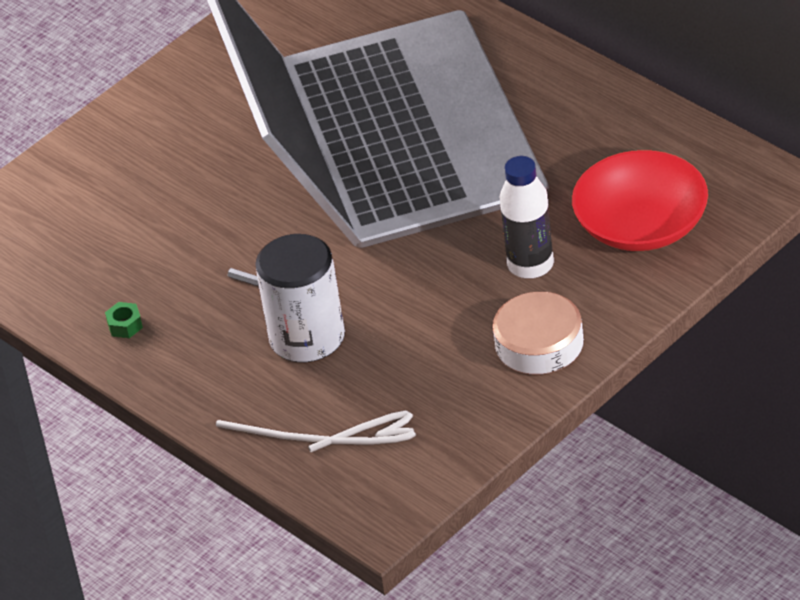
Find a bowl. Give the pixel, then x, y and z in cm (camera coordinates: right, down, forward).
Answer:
[640,199], at (24.1, -10.1, 359.6)

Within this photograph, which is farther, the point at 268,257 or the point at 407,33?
the point at 407,33

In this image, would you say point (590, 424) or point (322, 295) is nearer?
point (322, 295)

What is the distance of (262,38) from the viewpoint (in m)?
3.733

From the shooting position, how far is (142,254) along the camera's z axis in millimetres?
3620

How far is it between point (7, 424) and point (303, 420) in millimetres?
684

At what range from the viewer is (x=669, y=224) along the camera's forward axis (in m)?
3.566

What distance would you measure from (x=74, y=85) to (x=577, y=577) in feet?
3.686

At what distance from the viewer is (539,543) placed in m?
4.145

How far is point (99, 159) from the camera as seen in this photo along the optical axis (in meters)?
3.728

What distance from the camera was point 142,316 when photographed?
3.557m

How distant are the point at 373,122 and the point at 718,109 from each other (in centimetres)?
35.9

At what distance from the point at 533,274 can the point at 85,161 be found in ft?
1.676

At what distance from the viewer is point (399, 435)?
3.398 meters

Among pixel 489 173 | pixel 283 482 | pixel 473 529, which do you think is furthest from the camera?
pixel 473 529

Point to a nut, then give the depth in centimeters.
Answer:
[122,314], 355.2 centimeters

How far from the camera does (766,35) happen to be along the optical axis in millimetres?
3597

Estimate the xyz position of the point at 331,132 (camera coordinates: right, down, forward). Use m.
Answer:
(-0.071, -0.173, 3.701)

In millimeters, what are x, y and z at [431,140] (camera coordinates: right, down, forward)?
(32, -163, 3678)
